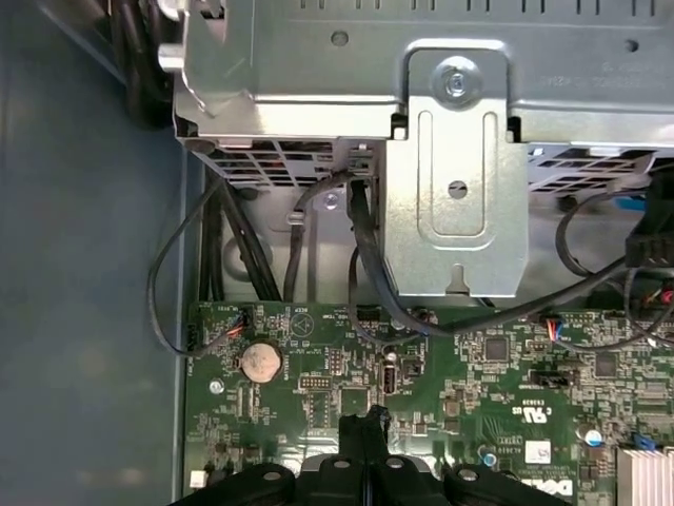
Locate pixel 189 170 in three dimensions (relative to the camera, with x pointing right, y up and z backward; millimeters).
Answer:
(-77, 46, -218)

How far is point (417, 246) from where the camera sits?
0.140 meters

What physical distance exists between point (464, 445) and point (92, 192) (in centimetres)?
20.8

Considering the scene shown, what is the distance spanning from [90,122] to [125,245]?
0.154 feet

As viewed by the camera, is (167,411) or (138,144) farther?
(167,411)

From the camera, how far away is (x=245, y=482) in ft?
0.297

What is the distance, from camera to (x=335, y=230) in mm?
236

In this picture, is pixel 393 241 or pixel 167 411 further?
pixel 167 411

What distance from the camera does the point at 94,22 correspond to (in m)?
0.131

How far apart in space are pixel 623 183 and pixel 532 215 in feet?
0.159

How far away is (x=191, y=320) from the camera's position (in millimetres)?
218

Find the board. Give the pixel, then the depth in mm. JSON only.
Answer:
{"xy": [463, 369], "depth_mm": 220}

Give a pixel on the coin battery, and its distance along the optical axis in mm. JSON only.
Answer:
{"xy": [260, 363], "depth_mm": 214}

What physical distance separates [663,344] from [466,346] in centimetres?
10.5

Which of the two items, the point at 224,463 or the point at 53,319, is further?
the point at 224,463

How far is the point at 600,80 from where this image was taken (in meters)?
0.141

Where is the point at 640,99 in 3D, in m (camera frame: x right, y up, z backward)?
(0.105, 0.054, -0.141)

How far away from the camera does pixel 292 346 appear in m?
0.220

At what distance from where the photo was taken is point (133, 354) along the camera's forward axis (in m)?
0.169
